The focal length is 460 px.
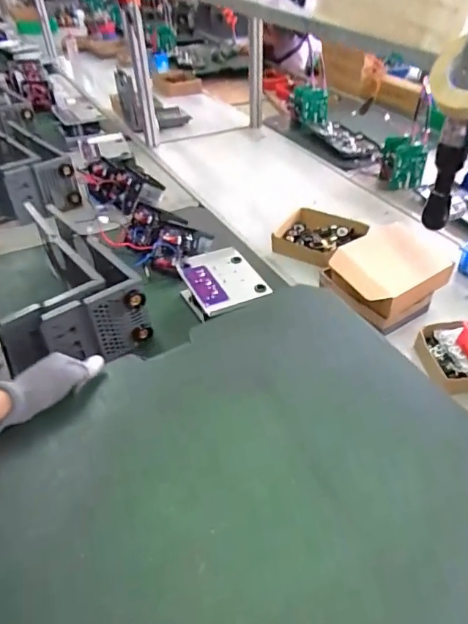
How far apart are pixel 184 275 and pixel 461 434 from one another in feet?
2.159

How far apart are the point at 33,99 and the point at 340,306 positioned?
1886mm

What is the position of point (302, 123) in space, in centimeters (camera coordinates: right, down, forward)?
(28.8, -77.8, 186.7)

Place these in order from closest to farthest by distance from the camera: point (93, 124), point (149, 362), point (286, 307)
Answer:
1. point (149, 362)
2. point (286, 307)
3. point (93, 124)

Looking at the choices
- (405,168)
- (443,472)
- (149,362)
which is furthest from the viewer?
(405,168)

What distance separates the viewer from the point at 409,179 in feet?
4.758

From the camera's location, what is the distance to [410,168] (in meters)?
1.439

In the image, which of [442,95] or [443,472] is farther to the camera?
[443,472]

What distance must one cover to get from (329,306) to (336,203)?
88.9cm

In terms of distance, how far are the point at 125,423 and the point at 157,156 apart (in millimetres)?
1403

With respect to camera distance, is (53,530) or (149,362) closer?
(53,530)

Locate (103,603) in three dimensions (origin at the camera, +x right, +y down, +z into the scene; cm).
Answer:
(-12.0, 27.5, 45.8)

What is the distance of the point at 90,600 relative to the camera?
459mm

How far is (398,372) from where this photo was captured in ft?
2.239

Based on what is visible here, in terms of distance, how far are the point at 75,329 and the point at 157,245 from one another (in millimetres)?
338

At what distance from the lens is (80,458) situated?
57.0 cm

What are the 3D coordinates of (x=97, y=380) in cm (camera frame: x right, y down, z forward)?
(-17.5, 9.0, 63.4)

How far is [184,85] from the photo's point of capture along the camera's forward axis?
2366mm

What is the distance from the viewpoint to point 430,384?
2.178 ft

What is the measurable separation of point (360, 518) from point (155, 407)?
0.977 feet

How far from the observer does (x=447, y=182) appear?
59.6 cm

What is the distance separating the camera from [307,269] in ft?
3.753

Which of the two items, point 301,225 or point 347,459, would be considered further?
point 301,225
